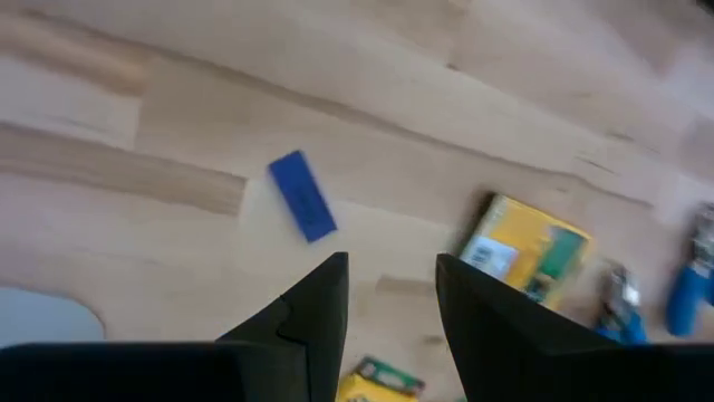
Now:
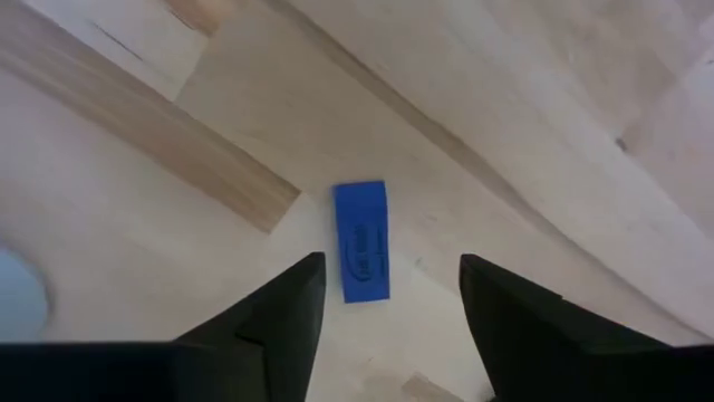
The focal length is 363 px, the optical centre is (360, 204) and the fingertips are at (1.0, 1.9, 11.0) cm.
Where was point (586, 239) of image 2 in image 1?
[455, 138]
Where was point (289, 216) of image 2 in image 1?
[246, 198]
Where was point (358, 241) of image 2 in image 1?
[300, 197]
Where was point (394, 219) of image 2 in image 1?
[319, 173]
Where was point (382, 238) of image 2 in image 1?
[317, 189]
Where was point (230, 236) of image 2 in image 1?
[210, 227]
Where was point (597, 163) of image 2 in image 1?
[440, 85]
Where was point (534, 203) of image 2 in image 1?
[410, 127]
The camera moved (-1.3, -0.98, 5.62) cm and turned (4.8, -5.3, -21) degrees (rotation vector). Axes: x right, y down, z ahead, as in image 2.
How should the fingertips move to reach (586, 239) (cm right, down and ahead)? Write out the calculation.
Match in image 1: (455, 138)
Lens distortion: small
With the camera's turn undone = (455, 138) rotated by (-4.8, 5.3, 21) degrees = (503, 212)
Parallax in x = 503 − 586 = -83 px
Pixels from centre = 503 − 360 = 143 px
Depth = (focal length × move right − pixels from centre × move ahead) ÷ parallax = (363 × (-1.3) − 143 × 5.62) ÷ (-83) = (-471.9 − 803.66) ÷ (-83) = -1275.56 ÷ (-83) = 15.4 cm
Right of the camera = (x − centre x) × depth ÷ focal length = (586 − 360) × 15.4 ÷ 363 = 9.6 cm
Down from the camera = (y − centre y) × depth ÷ focal length = (239 − 204) × 15.4 ÷ 363 = 1.5 cm
From the fingertips = (right, down, depth) − fingertips = (9.6, 1.5, 15.4) − (1.0, 1.9, 11.0) = (8.6, -0.4, 4.4) cm
Would the fingertips close on that exact spot? no
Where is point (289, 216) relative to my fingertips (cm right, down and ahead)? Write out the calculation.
Match in image 1: (246, 198)
Lens distortion: small
With the camera's turn undone = (246, 198) rotated by (-4.8, 5.3, 21) degrees = (285, 194)
Parallax in y = 194 − 216 = -22 px
Pixels from centre = 194 − 204 = -10 px
Depth = (focal length × move down − pixels from centre × move ahead) ÷ parallax = (363 × (-0.98) − (-10) × 5.62) ÷ (-22) = (-355.74 − (-56.2)) ÷ (-22) = -299.54 ÷ (-22) = 13.6 cm
Right of the camera = (x − centre x) × depth ÷ focal length = (289 − 360) × 13.6 ÷ 363 = -2.7 cm
Down from the camera = (y − centre y) × depth ÷ focal length = (216 − 204) × 13.6 ÷ 363 = 0.4 cm
From the fingertips = (right, down, depth) − fingertips = (-2.7, 0.4, 13.6) − (1.0, 1.9, 11.0) = (-3.7, -1.5, 2.6) cm
Would the fingertips close on that exact spot? no
